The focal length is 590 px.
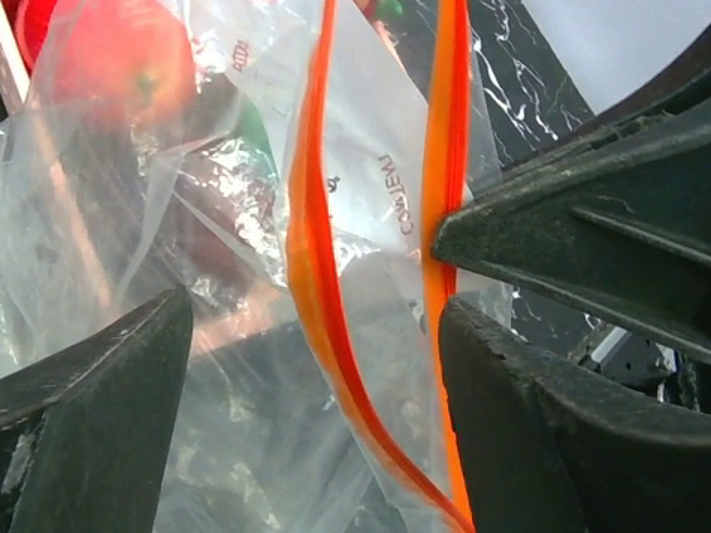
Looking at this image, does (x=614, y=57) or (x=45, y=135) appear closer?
(x=45, y=135)

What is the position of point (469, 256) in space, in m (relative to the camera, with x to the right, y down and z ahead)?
(0.029, -0.003, 0.154)

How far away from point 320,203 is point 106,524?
7.6cm

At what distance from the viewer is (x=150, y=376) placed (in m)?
0.116

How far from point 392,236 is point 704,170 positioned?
3.00 inches

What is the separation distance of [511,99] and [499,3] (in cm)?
11.6

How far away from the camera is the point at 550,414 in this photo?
80 millimetres

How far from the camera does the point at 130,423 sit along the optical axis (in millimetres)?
105

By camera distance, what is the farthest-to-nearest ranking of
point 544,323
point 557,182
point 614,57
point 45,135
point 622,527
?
point 614,57 → point 544,323 → point 45,135 → point 557,182 → point 622,527

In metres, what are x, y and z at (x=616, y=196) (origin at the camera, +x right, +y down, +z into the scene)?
(0.064, -0.017, 0.146)

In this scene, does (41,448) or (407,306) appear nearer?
(41,448)

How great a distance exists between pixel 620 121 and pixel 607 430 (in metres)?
0.114

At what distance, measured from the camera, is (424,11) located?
1.667ft

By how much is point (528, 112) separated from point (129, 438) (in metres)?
0.511

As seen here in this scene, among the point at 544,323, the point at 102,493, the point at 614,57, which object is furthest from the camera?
the point at 614,57

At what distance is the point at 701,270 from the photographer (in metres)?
0.154

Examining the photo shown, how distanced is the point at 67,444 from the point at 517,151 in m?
0.488

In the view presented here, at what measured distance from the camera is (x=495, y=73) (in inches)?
21.04

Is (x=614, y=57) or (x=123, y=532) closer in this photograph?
(x=123, y=532)

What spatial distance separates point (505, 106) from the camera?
1.730ft

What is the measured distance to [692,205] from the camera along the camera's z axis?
0.147m

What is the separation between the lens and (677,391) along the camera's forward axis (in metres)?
0.402

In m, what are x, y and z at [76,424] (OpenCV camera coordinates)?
(-0.040, 0.023, 0.082)
